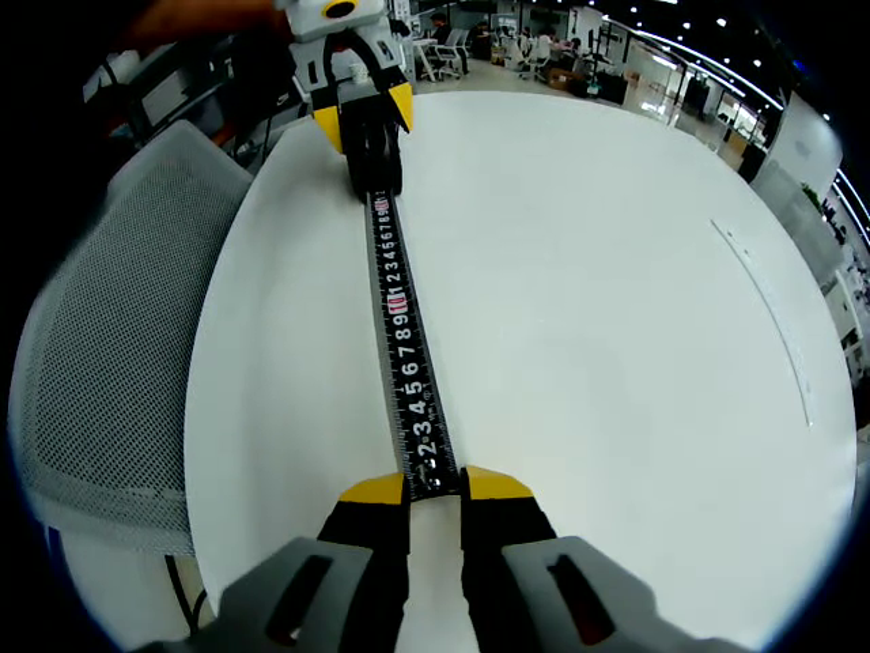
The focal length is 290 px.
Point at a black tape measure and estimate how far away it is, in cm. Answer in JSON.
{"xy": [415, 408], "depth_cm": 13.3}
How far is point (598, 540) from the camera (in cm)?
10.6
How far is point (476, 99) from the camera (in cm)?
38.6
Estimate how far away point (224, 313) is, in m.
0.183
